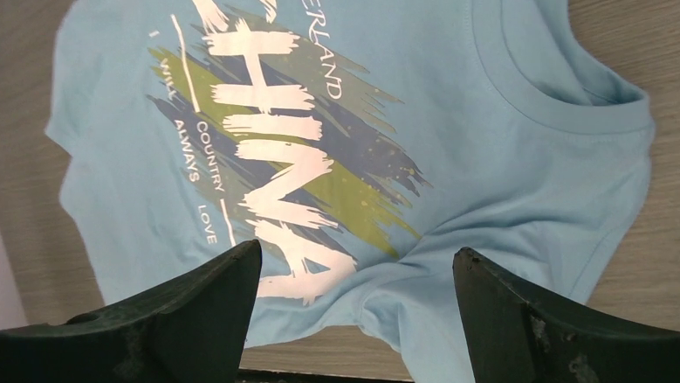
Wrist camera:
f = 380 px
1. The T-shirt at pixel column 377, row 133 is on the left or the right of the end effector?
right
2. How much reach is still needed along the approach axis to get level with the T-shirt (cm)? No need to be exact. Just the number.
17
